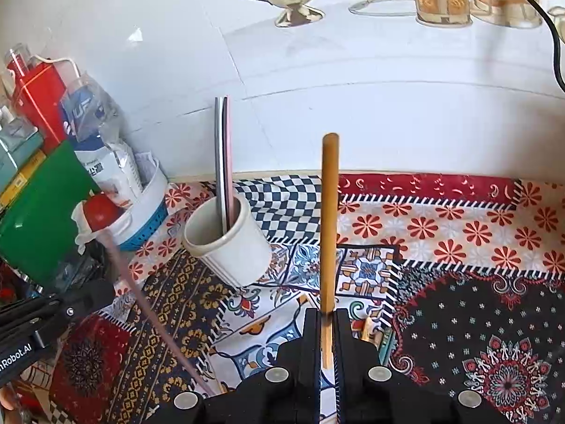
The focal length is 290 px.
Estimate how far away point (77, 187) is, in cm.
42.6
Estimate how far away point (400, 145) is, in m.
0.333
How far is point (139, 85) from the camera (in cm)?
34.0
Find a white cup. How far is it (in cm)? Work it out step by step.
Pixel: (237, 257)
Endpoints: (206, 264), (253, 218)
Apparent span = √((253 - 206)² + (264 - 218)²) = 66 px
Physical span ≈ 7.7 cm
Depth = focal length × physical span / apparent span = 290 × 7.7 / 66 = 33.8 cm
